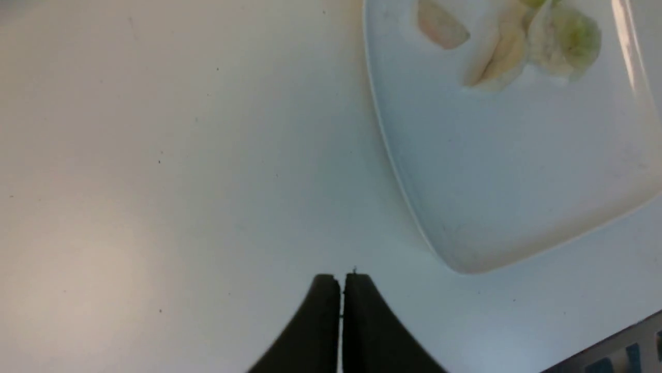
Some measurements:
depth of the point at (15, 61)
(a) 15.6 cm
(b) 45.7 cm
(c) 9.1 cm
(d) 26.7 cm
(d) 26.7 cm
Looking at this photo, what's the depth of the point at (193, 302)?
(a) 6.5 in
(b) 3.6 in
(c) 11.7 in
(c) 11.7 in
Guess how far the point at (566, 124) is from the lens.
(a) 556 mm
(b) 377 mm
(b) 377 mm
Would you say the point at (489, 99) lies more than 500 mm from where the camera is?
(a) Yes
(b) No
(b) No
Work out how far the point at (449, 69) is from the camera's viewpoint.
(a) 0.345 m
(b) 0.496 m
(a) 0.345 m
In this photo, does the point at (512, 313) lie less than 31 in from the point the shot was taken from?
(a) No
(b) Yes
(b) Yes
